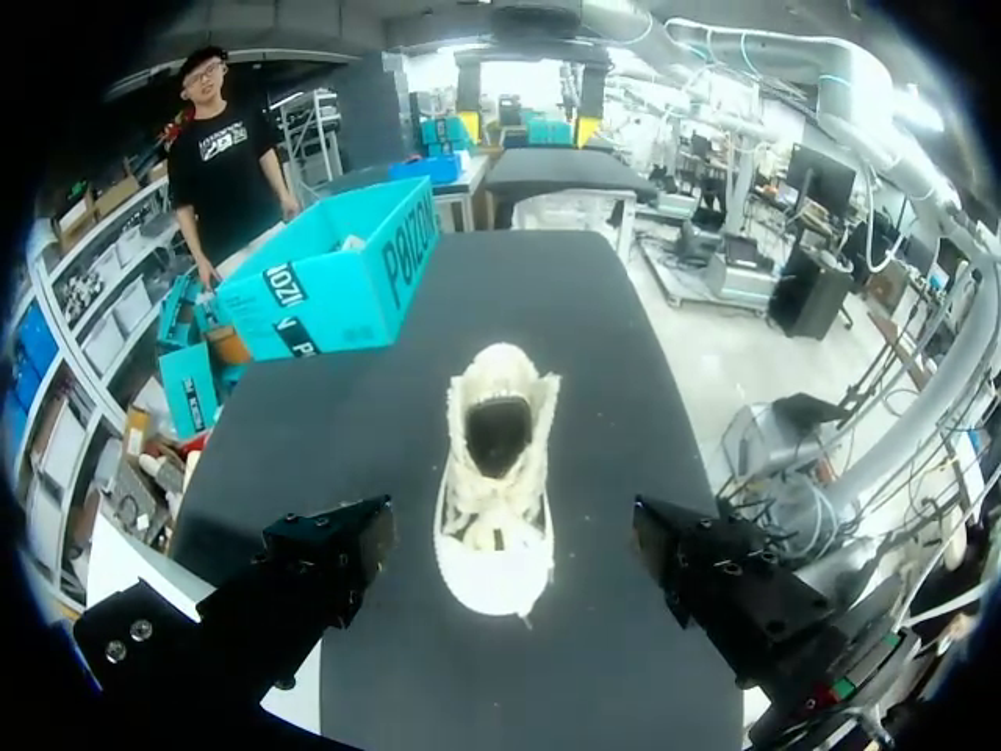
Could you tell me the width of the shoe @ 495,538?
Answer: about 7.6 centimetres
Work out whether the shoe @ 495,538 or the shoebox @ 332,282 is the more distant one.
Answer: the shoebox
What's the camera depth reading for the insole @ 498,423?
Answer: about 26.0 centimetres
